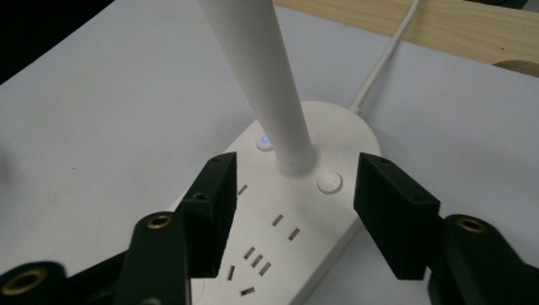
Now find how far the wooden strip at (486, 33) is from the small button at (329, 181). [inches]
8.5in
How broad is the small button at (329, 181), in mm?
14mm
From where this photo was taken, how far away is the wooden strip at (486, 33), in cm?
24.5cm
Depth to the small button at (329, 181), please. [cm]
16.2cm
